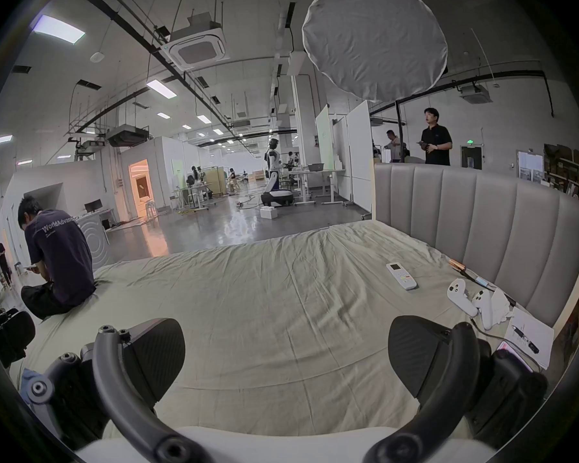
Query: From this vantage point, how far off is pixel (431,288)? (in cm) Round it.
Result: 44 centimeters or so.
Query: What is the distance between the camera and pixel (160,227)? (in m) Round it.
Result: 3.94 meters from the camera.
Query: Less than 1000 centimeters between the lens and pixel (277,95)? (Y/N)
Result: Y.
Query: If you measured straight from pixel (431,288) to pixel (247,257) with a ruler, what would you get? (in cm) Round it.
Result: Looks like 73 centimeters.
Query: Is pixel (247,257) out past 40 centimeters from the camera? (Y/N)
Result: Y.
